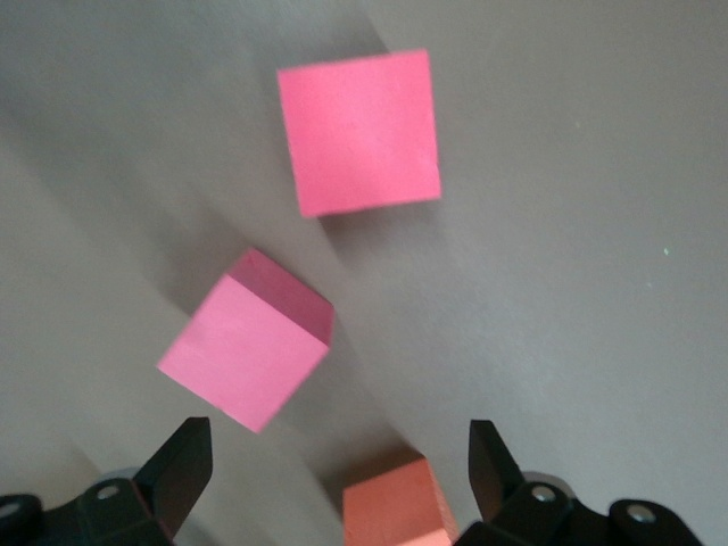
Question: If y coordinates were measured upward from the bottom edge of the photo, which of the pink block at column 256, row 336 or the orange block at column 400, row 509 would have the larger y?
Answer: the pink block

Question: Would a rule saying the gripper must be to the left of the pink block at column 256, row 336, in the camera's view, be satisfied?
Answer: no

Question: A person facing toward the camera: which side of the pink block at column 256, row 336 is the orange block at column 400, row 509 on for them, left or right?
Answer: left

